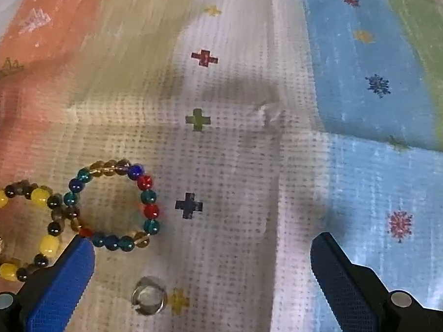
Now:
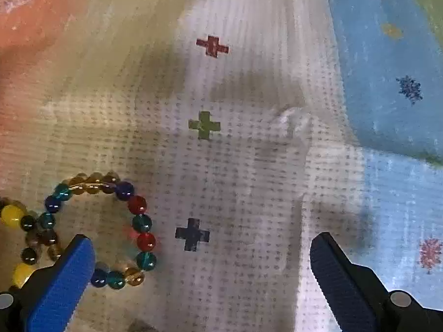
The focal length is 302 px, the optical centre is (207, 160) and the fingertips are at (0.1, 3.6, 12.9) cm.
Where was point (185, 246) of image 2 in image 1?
[183, 215]
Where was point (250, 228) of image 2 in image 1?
[235, 199]
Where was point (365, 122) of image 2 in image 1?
[334, 113]
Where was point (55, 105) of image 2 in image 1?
[77, 108]
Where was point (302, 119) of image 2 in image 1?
[276, 112]
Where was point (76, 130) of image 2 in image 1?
[94, 128]
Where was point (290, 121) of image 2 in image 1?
[266, 114]
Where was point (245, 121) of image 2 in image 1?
[229, 115]
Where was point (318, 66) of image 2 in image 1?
[294, 70]
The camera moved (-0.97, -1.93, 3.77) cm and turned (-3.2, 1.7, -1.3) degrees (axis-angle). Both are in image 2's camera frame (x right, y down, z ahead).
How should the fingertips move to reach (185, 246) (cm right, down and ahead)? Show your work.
Same point in image 1: (183, 215)
Lens distortion: small
Corrected for the turn = (183, 215) rotated by (3.2, -1.7, 1.3) degrees = (173, 197)
Disparity in y = 197 - 246 = -49 px
Pixels from centre = 197 - 160 = 37 px
Depth = (focal length × move down - pixels from centre × move ahead) / disparity = (302 × (-1.93) - 37 × 3.77) / (-49) = (-582.86 - 139.49) / (-49) = -722.35 / (-49) = 14.7 cm
Right of the camera = (x - centre x) × depth / focal length = (185 - 207) × 14.7 / 302 = -1.1 cm
Down from the camera = (y - centre y) × depth / focal length = (246 - 160) × 14.7 / 302 = 4.2 cm
Offset = (right, down, depth) - fingertips = (-1.1, 4.2, 14.7) - (0.1, 3.6, 12.9) = (-1.2, 0.6, 1.8) cm
Between the fingers? no
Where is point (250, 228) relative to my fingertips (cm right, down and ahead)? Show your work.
Same point in image 1: (235, 199)
Lens distortion: small
Corrected for the turn = (235, 199) rotated by (3.2, -1.7, 1.3) degrees = (225, 182)
Disparity in y = 182 - 228 = -46 px
Pixels from centre = 182 - 160 = 22 px
Depth = (focal length × move down - pixels from centre × move ahead) / disparity = (302 × (-1.93) - 22 × 3.77) / (-46) = (-582.86 - 82.94) / (-46) = -665.8 / (-46) = 14.5 cm
Right of the camera = (x - centre x) × depth / focal length = (250 - 207) × 14.5 / 302 = 2.1 cm
Down from the camera = (y - centre y) × depth / focal length = (228 - 160) × 14.5 / 302 = 3.3 cm
Offset = (right, down, depth) - fingertips = (2.1, 3.3, 14.5) - (0.1, 3.6, 12.9) = (2.0, -0.3, 1.6) cm
Between the fingers? no
